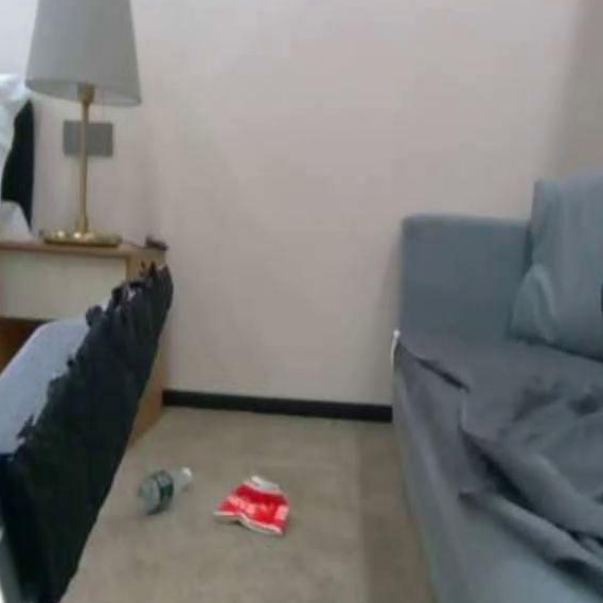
(1) Quick question, how long is the red-and-white packet? Tell me briefly.
Solution: 0.15 meters.
